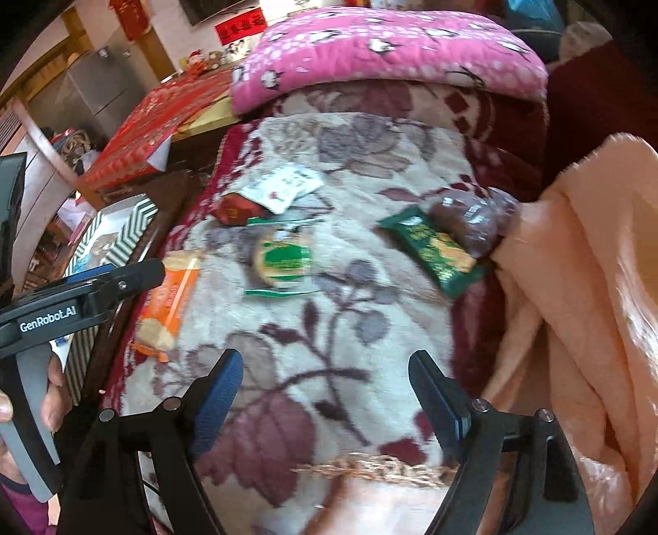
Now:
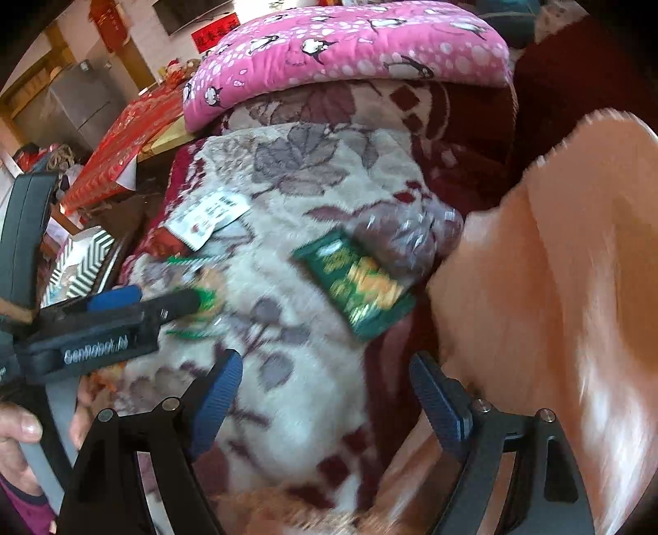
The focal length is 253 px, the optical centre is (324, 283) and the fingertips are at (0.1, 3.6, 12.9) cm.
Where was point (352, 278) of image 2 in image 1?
[434, 247]
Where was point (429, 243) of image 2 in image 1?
[491, 224]
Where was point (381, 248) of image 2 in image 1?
[455, 225]
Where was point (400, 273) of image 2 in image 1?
[471, 246]
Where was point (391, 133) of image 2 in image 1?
[446, 132]
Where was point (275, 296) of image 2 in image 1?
[368, 259]
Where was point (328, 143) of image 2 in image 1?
[391, 134]
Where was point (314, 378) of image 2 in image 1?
[408, 333]
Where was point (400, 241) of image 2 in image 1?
[471, 220]
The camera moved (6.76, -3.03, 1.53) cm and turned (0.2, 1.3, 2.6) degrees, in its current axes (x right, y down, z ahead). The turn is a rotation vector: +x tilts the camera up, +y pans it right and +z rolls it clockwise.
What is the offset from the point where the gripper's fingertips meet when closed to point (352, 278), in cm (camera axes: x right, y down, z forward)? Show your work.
Same point in image 1: (434, 247)
Lens distortion: too large to triangulate
Estimated depth ≈ 18.5 cm
Right of the camera = (x - centre x) × depth / focal length = (352 - 324) × 18.5 / 253 = 2.0 cm
Down from the camera = (y - centre y) × depth / focal length = (278 - 283) × 18.5 / 253 = -0.4 cm
From the fingertips = (right, down, depth) - fingertips = (2.0, -0.4, 18.5) - (0.1, 3.6, 12.9) = (1.9, -4.0, 5.6) cm
Is that point where the fingertips would close? no
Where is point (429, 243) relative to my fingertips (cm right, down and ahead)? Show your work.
Same point in image 1: (491, 224)
Lens distortion: too large to triangulate
Estimated depth ≈ 17.7 cm
Right of the camera ≈ 7.8 cm
Down from the camera ≈ -3.1 cm
From the fingertips = (right, down, depth) - fingertips = (7.8, -3.1, 17.7) - (0.1, 3.6, 12.9) = (7.7, -6.7, 4.8) cm
Is that point where the fingertips would close? no
